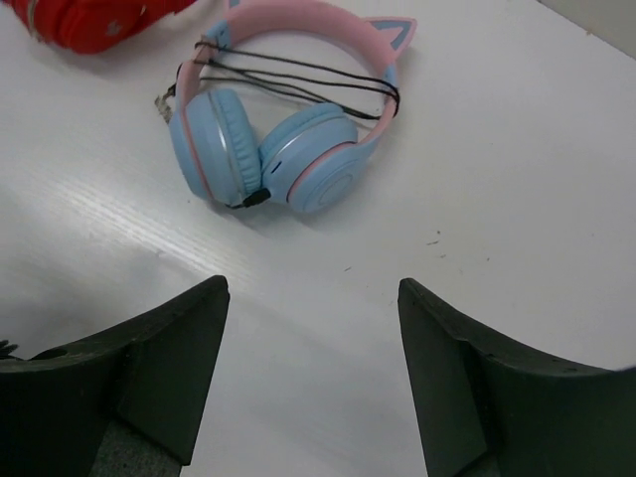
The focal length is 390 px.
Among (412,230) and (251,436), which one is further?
(412,230)

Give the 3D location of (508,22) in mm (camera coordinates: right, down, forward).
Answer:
(189, -222, 402)

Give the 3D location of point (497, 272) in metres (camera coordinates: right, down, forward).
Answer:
(0.154, 0.033, 0.350)

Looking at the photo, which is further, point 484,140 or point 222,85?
point 484,140

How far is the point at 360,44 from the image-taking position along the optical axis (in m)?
0.344

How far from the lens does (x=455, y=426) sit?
3.33 inches

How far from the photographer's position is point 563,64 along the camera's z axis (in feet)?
1.322

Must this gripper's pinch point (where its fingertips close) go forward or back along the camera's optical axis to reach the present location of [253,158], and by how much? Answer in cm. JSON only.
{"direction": "forward", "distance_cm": 11.2}

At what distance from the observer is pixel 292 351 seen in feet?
1.024

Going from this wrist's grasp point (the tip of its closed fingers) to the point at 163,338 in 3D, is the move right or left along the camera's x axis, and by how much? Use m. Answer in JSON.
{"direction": "left", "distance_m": 0.033}

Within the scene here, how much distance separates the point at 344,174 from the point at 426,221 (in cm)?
10.6

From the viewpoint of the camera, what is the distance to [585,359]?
34.8 cm

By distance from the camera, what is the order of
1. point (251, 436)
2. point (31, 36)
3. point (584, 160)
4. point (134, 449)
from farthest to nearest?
point (584, 160) → point (31, 36) → point (251, 436) → point (134, 449)

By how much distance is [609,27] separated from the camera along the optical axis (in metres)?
0.401

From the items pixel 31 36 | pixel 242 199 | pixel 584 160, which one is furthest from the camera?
pixel 584 160

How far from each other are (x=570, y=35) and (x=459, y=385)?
0.471 m

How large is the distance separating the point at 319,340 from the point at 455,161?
20.5 centimetres

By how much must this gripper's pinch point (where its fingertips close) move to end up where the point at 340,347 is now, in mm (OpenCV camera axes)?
(17, 72, 169)

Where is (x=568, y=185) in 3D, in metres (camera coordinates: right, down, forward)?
(0.237, -0.049, 0.378)

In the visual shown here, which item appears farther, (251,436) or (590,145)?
(590,145)

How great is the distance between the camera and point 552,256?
36.1 cm

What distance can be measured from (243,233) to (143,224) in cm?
8.0

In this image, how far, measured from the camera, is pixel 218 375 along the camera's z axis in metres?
0.301

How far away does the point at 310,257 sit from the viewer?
328mm

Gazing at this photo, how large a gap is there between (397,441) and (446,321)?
0.258 meters

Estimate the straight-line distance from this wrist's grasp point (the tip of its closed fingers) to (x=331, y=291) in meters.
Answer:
0.178

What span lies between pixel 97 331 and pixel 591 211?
451mm
